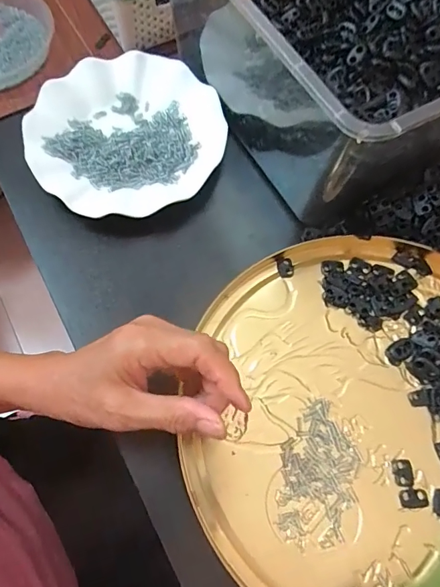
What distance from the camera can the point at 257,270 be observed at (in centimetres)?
38.1

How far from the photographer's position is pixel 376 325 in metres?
0.375

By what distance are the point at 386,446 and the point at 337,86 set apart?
319 mm

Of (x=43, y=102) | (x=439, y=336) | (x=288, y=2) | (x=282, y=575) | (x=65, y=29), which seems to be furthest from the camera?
(x=65, y=29)

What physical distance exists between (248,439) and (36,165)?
0.966 ft

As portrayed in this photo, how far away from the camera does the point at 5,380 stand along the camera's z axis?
285mm

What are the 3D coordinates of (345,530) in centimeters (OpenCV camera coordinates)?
(8.4, 16.3, 31.3)

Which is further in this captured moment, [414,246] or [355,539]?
[414,246]

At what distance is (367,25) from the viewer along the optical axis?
1.520 ft

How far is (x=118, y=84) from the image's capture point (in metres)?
0.447

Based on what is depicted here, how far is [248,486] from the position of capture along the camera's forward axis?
319 millimetres

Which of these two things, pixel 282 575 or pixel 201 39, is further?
pixel 201 39

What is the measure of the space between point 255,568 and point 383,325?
0.205m

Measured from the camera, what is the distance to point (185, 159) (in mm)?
412

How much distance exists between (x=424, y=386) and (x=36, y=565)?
13.73 inches

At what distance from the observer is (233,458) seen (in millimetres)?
323

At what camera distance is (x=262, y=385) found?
1.137 feet

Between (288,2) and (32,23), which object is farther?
(32,23)

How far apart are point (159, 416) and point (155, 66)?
36.4 cm

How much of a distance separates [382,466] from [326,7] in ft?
1.435

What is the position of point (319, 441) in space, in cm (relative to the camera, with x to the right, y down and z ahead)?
(7.1, 11.0, 33.5)

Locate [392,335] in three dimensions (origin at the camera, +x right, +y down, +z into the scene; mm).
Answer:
(135, 34, 372)

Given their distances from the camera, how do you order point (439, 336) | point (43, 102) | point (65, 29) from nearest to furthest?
point (439, 336), point (43, 102), point (65, 29)
